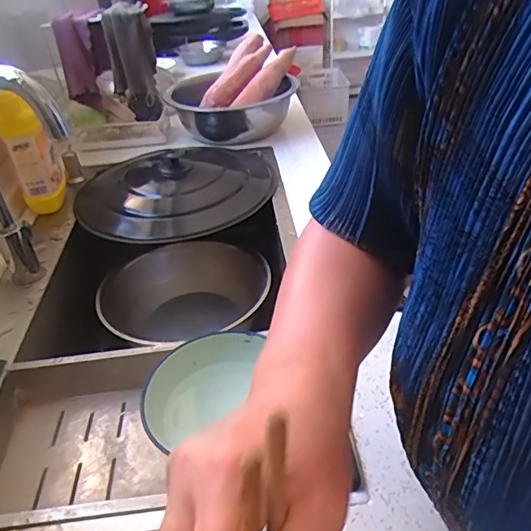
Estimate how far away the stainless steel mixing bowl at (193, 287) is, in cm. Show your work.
Endpoints: (98, 318), (270, 266)
Physical span ~ 31.5 cm
Span in pixels = sqrt((270 - 98)**2 + (318 - 266)**2) = 180 px
Focal length ~ 480 px
Distance = focal length * physical span / span in pixels = 480 * 31.5 / 180 = 84.0 cm
